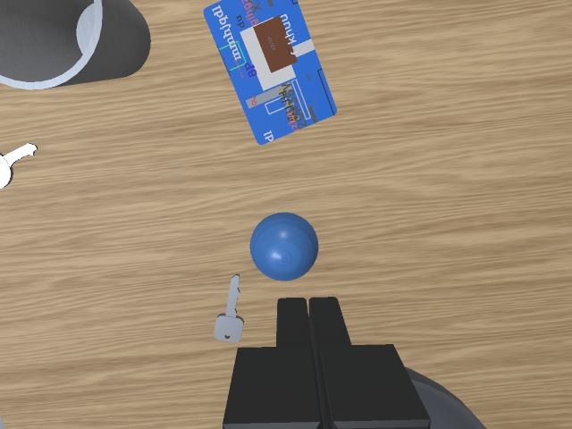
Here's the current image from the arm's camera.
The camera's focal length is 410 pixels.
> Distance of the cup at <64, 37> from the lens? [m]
About 0.233 metres.
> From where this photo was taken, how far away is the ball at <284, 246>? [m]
About 0.236 metres.
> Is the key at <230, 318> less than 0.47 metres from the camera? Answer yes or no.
Yes.
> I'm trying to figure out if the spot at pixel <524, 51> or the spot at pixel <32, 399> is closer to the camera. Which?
The spot at pixel <524, 51>.
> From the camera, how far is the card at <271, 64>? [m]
About 0.249 metres.
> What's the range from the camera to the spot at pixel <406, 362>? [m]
About 0.302 metres.
